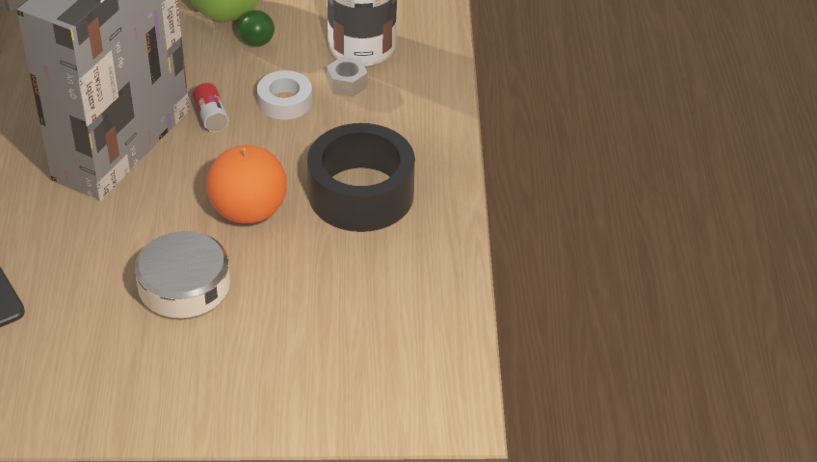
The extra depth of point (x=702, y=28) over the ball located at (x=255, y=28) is 1.14 metres.
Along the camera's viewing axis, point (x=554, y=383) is 2.19 metres out.
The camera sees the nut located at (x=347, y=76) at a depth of 1.63 metres.
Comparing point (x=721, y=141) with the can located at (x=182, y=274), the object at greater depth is point (x=721, y=141).
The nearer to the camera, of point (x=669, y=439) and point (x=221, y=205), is point (x=221, y=205).
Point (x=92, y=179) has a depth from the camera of 1.47 metres.
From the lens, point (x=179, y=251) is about 1.40 metres away.
